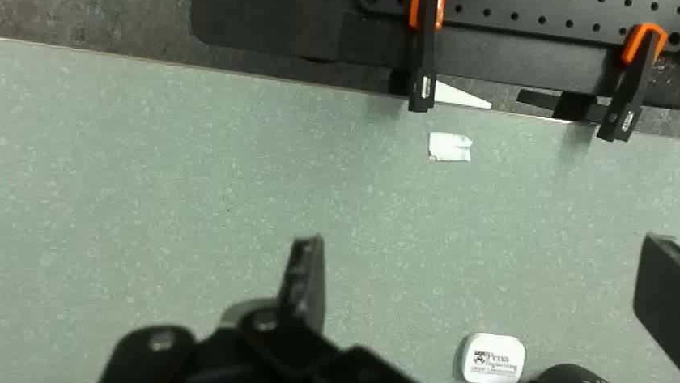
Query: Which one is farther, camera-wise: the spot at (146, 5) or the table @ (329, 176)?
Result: The spot at (146, 5)
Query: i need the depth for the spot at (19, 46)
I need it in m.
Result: Approx. 0.531 metres
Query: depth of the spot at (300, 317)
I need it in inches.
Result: Approx. 4.8 inches
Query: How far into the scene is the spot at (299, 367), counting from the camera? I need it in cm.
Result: Approx. 9.9 centimetres
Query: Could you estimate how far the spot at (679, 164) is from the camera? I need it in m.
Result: Approx. 0.578 metres
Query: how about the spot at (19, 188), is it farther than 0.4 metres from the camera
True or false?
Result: True
